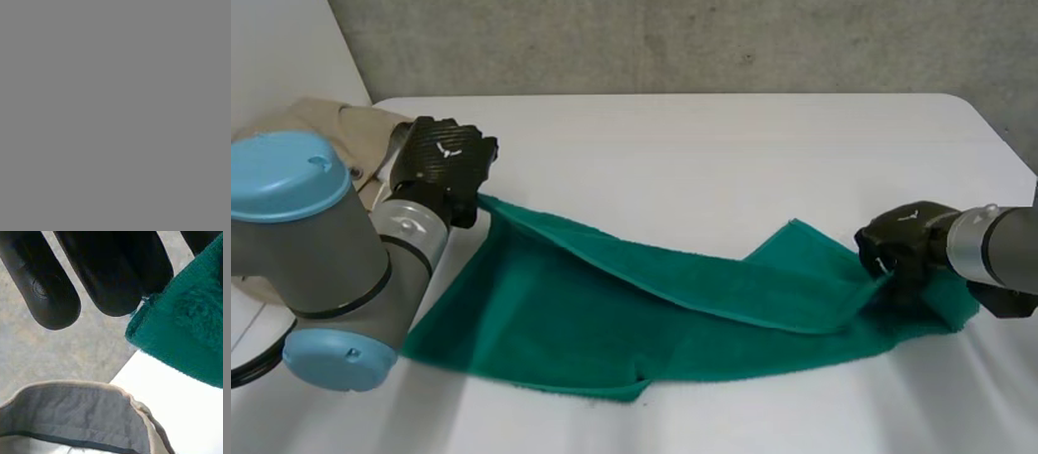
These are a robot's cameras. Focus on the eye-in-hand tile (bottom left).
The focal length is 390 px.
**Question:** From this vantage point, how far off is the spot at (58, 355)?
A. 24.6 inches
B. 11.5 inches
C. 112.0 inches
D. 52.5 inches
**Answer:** A

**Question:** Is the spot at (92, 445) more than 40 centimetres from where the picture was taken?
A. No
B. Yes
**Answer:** A

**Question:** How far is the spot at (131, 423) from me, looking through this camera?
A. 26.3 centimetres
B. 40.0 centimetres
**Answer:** A

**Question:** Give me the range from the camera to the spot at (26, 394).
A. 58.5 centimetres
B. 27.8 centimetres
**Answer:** B

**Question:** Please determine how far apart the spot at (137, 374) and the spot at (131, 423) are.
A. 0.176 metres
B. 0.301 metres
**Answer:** B

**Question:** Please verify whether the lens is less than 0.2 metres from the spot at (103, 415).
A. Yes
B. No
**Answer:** B

